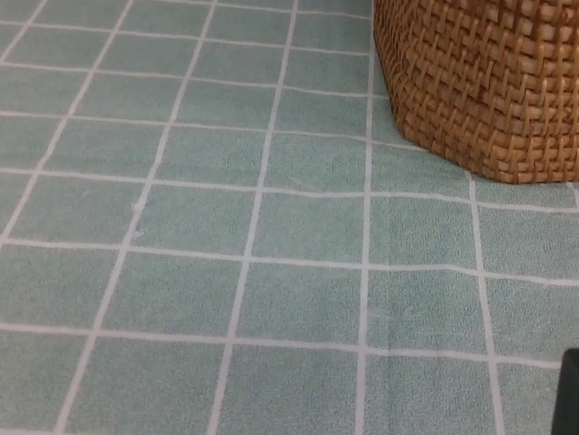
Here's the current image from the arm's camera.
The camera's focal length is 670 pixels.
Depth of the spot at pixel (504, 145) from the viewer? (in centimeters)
29.1 cm
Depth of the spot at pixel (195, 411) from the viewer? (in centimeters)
22.6 cm
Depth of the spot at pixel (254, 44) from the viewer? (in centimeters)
38.5 cm
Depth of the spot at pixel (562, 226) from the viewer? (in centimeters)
28.7 cm
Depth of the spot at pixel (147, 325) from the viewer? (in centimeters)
25.0 cm
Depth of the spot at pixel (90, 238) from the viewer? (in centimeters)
27.9 cm
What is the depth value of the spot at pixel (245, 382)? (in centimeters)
23.3 cm
